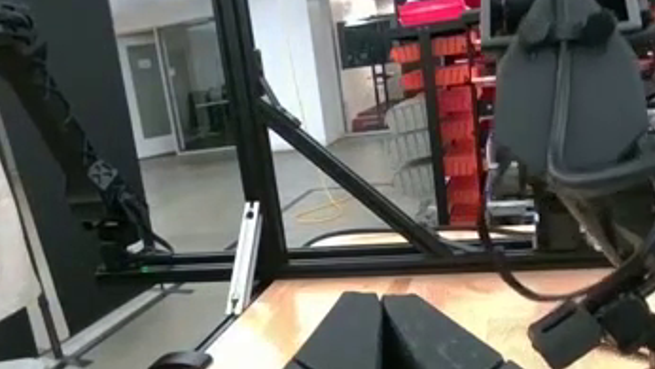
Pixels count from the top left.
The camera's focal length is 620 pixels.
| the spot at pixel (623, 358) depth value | 494 mm |
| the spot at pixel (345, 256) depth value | 804 mm |
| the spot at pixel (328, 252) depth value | 818 mm |
